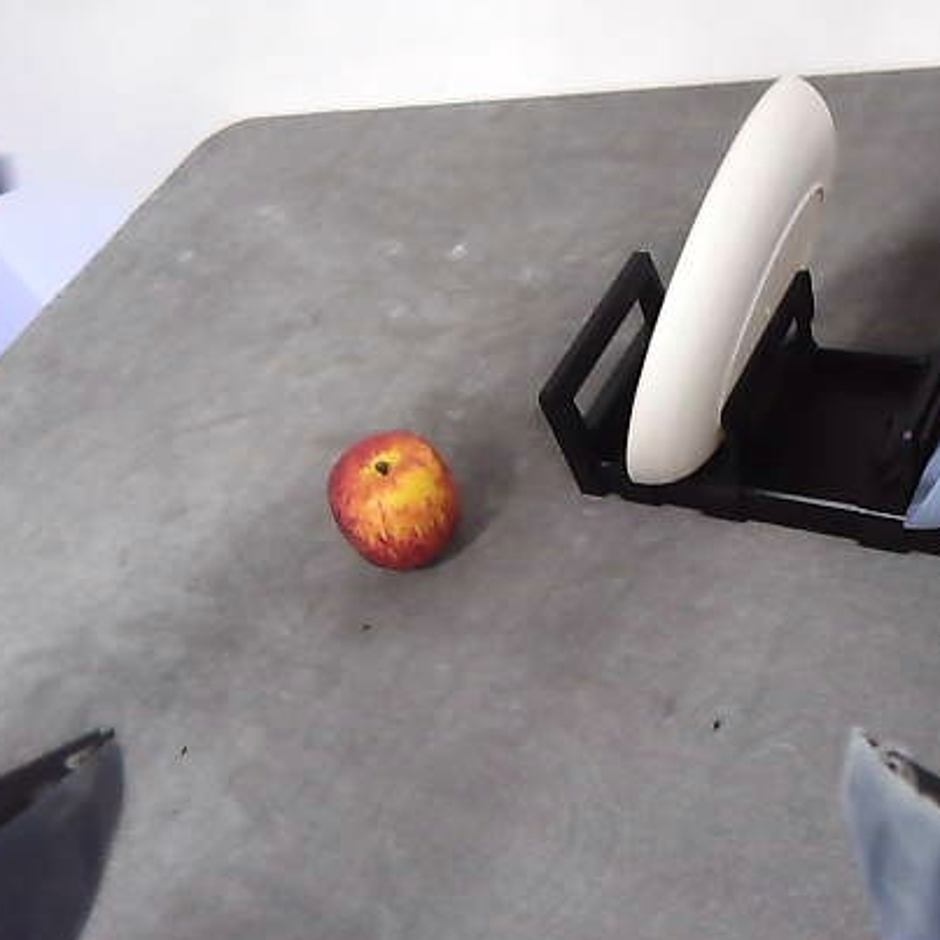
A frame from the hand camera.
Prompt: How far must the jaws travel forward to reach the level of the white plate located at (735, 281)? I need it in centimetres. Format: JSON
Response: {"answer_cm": 31.8}

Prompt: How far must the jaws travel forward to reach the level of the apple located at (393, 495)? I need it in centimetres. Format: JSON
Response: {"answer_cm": 42.5}

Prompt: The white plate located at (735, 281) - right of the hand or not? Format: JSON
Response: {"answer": true}

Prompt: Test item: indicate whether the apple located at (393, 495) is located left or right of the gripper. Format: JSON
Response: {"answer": "left"}

